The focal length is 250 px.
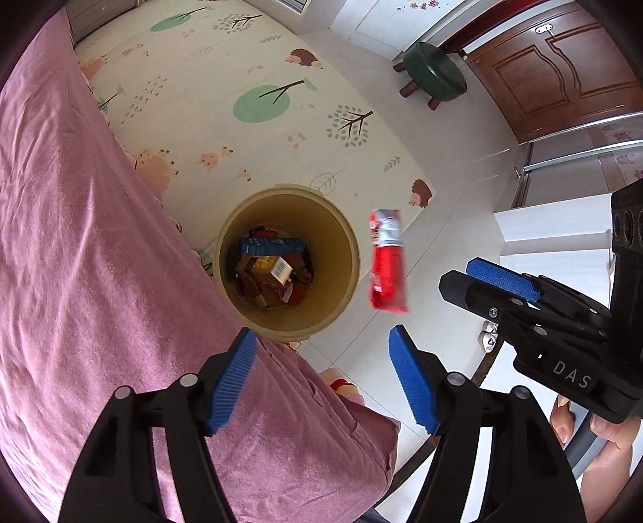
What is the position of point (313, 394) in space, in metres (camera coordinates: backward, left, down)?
(-0.285, 0.012, 0.159)

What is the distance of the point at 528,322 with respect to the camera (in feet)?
0.272

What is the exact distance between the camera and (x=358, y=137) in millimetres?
814

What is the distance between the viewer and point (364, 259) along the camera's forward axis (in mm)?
813

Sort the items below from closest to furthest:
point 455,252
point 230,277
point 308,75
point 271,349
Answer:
point 271,349 → point 230,277 → point 308,75 → point 455,252

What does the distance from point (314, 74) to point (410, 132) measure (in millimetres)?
487

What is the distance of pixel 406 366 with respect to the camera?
9.4 cm

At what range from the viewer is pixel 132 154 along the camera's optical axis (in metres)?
0.525

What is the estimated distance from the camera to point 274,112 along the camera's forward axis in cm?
70.0

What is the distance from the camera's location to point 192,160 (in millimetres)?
607

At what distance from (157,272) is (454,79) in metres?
1.283

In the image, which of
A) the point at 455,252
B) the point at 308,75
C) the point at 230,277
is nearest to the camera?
the point at 230,277

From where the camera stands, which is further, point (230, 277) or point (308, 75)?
point (308, 75)

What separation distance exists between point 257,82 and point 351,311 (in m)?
0.877

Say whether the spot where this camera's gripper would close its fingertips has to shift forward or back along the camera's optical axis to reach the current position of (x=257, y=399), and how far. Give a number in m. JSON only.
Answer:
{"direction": "forward", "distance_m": 0.051}

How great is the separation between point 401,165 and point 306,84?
0.492 m

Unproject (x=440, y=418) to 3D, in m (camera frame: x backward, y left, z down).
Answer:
(-0.062, -0.037, 0.047)

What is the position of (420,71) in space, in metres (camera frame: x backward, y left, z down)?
(-0.769, -0.434, -0.877)

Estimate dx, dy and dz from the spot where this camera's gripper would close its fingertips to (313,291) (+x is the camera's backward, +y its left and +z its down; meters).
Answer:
(-0.508, 0.024, 0.024)

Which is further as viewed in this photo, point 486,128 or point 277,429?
point 486,128

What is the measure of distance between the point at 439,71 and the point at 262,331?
1.197 meters

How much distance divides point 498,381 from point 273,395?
134.0 centimetres

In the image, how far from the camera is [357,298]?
808mm

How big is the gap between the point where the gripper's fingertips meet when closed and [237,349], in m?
0.049

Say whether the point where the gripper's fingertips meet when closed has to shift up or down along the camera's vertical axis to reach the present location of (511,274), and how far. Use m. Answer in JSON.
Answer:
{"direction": "up", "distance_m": 0.031}

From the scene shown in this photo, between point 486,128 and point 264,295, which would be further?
point 486,128

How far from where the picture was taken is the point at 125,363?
135 millimetres
